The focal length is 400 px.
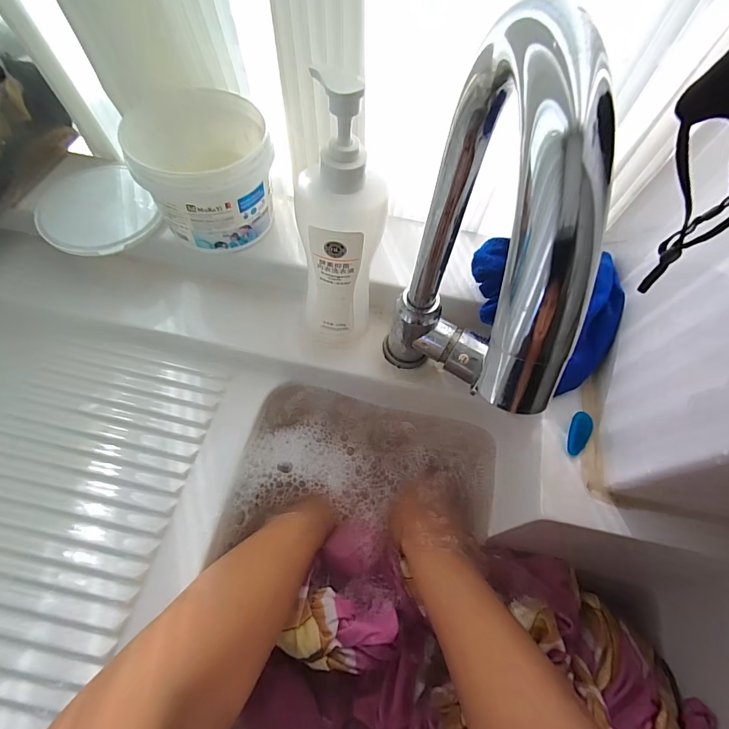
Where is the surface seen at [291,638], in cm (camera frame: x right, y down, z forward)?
(-6.0, 22.7, 32.9)

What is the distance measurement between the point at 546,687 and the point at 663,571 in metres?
0.23

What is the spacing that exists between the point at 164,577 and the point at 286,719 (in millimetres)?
187

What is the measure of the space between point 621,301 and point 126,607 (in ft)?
1.54

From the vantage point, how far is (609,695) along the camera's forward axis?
1.114 ft

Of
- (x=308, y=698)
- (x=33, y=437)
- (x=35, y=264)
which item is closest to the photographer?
(x=33, y=437)

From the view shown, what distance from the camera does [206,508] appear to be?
342mm

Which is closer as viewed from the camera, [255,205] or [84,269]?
[255,205]

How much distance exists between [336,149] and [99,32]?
240mm

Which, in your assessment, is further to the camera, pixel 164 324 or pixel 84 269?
pixel 84 269

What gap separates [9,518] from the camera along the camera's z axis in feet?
1.00

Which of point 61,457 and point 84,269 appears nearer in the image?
point 61,457

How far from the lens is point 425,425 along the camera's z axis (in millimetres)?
420

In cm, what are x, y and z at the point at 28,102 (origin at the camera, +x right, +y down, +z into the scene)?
(-34.1, -26.6, 40.2)

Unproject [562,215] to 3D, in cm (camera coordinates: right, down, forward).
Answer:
(5.0, -3.8, 10.0)

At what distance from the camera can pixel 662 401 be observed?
0.908ft

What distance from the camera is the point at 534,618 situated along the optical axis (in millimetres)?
356

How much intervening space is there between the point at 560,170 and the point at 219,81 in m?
0.39

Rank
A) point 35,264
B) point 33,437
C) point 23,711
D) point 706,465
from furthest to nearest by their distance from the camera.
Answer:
point 35,264
point 33,437
point 23,711
point 706,465

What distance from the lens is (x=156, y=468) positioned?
0.35 metres

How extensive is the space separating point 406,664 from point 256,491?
0.710 feet

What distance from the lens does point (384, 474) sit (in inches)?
15.80

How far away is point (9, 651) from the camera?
274 mm
